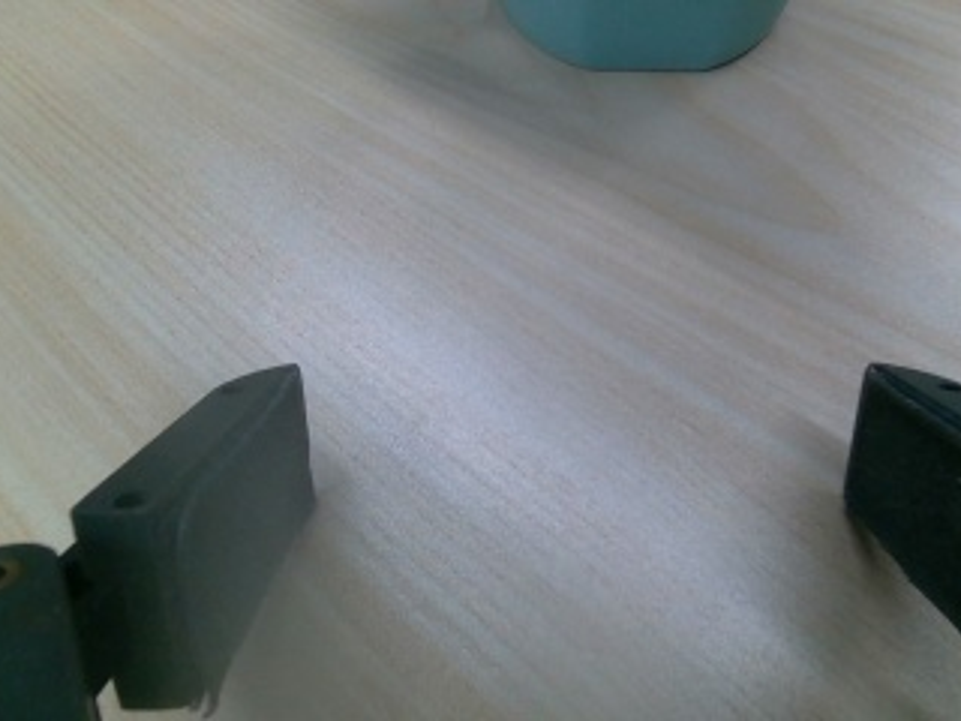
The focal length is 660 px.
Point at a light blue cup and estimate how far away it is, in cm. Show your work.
Location: (602, 34)
Edges: (527, 34), (767, 34)
Size in pixels = 767 - 527 = 240 px
Real size ~ 5.4 cm
Distance = focal length * real size / size in pixels = 660 * 5.4 / 240 = 14.9 cm
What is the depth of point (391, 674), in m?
0.093
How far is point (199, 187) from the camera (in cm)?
13.6
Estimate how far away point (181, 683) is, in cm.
6.4
